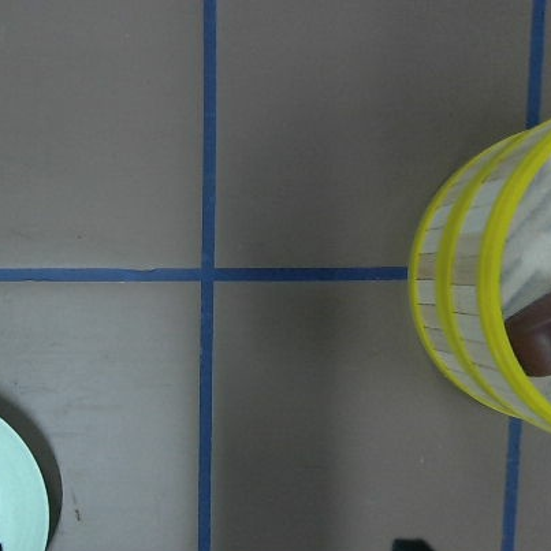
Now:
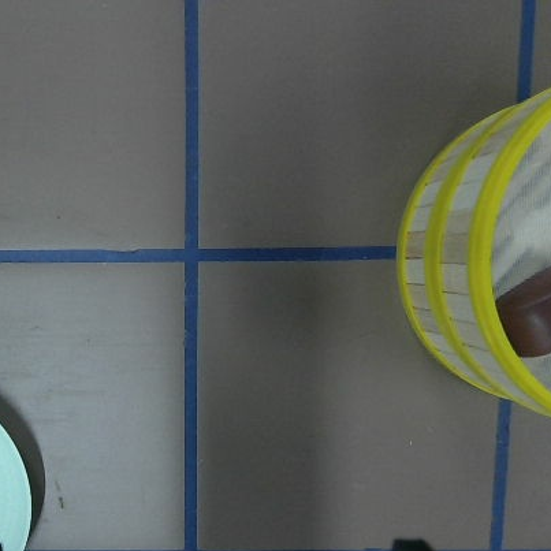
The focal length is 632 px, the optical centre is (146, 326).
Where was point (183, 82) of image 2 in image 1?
[201, 108]
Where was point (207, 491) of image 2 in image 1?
[221, 506]
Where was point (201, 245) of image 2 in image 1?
[217, 265]
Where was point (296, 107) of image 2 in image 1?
[309, 132]
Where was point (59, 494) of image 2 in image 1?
[76, 507]
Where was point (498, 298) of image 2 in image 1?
[507, 319]
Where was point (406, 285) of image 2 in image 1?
[417, 305]
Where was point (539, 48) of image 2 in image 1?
[547, 76]
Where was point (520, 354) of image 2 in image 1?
[528, 374]
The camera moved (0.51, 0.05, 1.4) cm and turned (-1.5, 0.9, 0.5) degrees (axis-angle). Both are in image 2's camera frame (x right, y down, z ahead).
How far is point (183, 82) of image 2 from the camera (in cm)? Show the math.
In image 1: (201, 108)
Lens distortion: small
Without the rotation = (201, 108) rotated by (1.5, -0.9, -0.5) degrees = (189, 89)
Disparity in y = 89 - 82 = 7 px, too small to triangulate
Estimated depth ≈ 46.9 cm
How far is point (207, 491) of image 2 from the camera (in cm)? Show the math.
In image 1: (221, 506)
Lens distortion: small
Without the rotation = (221, 506) rotated by (1.5, -0.9, -0.5) degrees = (212, 487)
Disparity in x = 212 - 207 = 5 px, too small to triangulate
Estimated depth ≈ 50.2 cm
